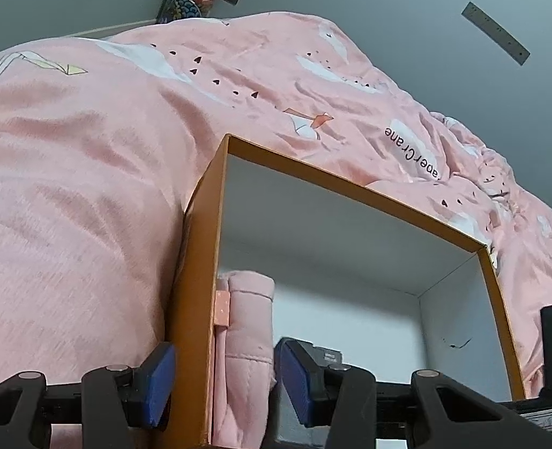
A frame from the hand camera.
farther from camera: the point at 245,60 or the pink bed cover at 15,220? The point at 245,60.
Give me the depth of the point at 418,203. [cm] 54.4 centimeters.
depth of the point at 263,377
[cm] 22.0 centimeters.
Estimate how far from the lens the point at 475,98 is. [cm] 193.5 centimeters.
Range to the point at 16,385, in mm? 75 millimeters.
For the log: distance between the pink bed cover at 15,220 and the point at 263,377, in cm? 16.2 centimeters.
